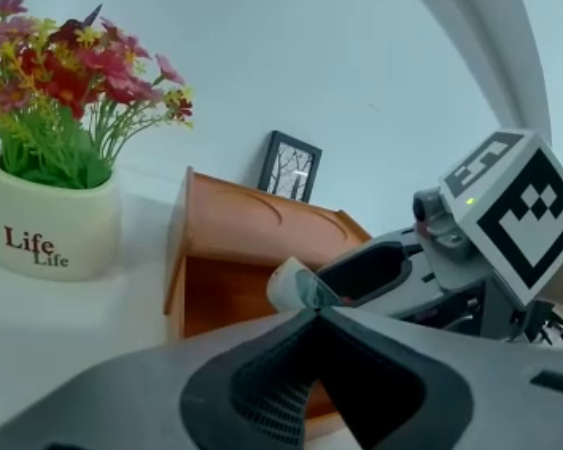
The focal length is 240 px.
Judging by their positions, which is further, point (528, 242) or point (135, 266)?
point (135, 266)

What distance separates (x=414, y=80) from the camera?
459 mm

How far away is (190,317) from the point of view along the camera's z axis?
0.642 ft

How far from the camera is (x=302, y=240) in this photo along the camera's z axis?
10.19 inches

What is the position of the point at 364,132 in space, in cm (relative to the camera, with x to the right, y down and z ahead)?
(18.6, -20.6, 49.0)

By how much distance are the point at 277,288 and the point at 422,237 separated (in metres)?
0.11

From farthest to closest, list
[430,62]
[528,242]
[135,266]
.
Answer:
[430,62], [135,266], [528,242]

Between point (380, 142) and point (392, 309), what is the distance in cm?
50.2

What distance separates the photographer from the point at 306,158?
0.46 metres

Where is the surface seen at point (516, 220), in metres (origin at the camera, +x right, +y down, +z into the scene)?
(0.109, 0.001, 0.082)

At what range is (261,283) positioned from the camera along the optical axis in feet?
0.77

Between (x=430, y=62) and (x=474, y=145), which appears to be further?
(x=474, y=145)

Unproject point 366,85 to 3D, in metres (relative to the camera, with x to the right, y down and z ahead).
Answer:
(0.174, -0.292, 0.428)

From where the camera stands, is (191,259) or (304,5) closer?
(191,259)

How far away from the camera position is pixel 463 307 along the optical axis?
10.8 cm

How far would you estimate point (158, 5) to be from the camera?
0.25 metres

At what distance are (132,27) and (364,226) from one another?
671 mm

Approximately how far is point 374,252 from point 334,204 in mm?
381

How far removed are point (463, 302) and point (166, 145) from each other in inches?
16.63

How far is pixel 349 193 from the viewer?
562 millimetres

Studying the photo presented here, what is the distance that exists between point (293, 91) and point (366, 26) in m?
0.21

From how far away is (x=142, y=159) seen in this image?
1.182 feet

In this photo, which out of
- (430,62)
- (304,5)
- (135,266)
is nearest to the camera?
(135,266)
